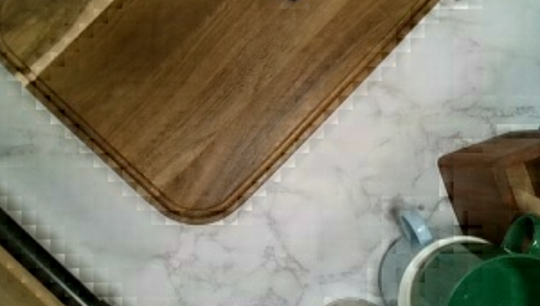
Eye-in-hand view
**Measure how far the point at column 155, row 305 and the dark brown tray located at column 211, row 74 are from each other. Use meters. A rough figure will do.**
Around 0.23 m.

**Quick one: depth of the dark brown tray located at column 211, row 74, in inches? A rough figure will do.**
It's roughly 21 in from the lens.

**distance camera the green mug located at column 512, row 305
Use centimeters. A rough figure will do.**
Somewhere near 48 cm.

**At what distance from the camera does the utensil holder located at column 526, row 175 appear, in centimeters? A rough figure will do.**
Roughly 52 cm from the viewpoint.

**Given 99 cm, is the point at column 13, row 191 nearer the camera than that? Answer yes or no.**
yes

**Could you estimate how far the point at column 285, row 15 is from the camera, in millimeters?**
Its depth is about 533 mm.

